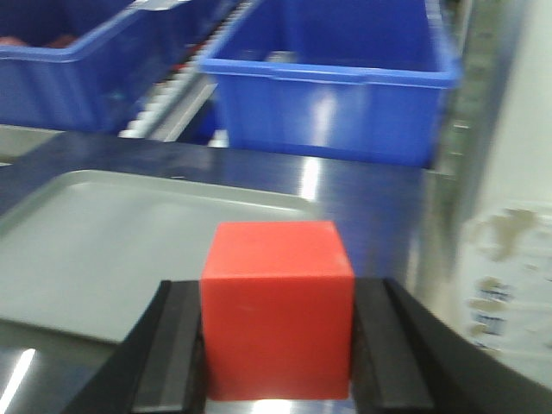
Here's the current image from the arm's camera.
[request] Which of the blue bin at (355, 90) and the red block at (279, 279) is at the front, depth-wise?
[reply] That would be the red block.
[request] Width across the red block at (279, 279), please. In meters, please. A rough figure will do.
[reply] It's about 0.03 meters across.
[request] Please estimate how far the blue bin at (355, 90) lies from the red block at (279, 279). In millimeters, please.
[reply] They're about 512 millimeters apart.
